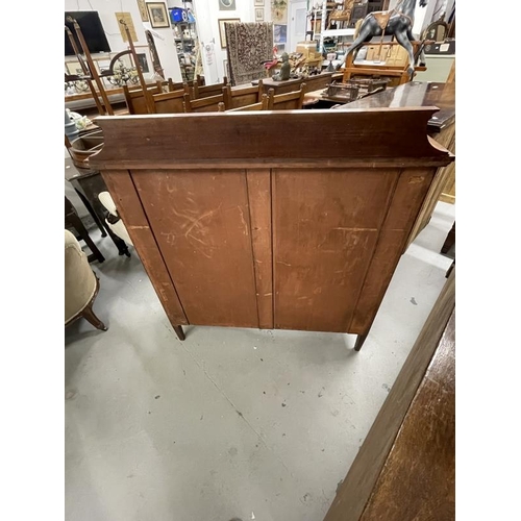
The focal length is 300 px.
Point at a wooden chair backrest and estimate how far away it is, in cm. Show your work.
Pixel: (204, 103)
Endpoints: (183, 105), (225, 102)
Apparent size = √((225 - 183)² + (105 - 102)²) = 42 px
True size ≈ 42.0 cm
Depth = focal length × true size / apparent size = 300 × 42.0 / 42 = 300.0 cm
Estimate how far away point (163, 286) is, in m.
1.840
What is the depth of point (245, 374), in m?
2.090
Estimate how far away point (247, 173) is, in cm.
133.0
